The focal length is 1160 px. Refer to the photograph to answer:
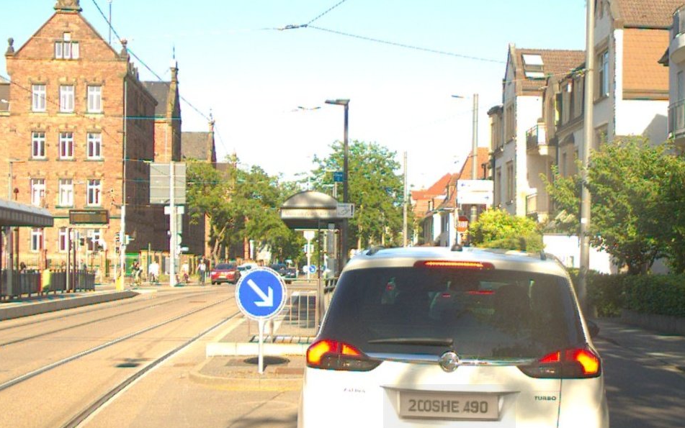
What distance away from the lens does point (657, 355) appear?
20.8 m

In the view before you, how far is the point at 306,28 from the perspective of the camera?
21.4 meters

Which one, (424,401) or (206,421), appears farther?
(206,421)

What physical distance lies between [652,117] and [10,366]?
122ft

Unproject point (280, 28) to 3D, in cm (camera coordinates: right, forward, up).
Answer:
(-111, 2141, 322)

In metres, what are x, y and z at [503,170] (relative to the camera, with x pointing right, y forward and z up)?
(9.95, 71.41, 2.55)

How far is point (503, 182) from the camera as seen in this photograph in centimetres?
7160

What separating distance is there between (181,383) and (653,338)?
42.7 ft

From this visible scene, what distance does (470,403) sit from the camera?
6.21m

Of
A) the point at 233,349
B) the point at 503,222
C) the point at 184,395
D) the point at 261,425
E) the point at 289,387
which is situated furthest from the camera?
the point at 503,222

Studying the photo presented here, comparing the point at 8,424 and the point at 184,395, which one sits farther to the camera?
the point at 184,395

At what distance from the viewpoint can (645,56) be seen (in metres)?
49.8

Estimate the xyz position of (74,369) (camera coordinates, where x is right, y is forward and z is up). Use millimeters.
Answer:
(-3940, 17249, -2186)

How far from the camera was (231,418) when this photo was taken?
38.0ft

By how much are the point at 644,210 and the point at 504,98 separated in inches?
1617

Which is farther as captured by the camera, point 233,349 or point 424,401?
point 233,349

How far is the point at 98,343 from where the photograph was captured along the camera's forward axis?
22.8 metres

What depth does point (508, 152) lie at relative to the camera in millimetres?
69657

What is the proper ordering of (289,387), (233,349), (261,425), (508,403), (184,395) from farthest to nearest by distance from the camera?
(233,349)
(289,387)
(184,395)
(261,425)
(508,403)

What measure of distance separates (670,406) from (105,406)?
643cm

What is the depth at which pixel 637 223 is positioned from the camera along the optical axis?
34333 millimetres

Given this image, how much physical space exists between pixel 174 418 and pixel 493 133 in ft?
215

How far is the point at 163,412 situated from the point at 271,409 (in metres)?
1.13
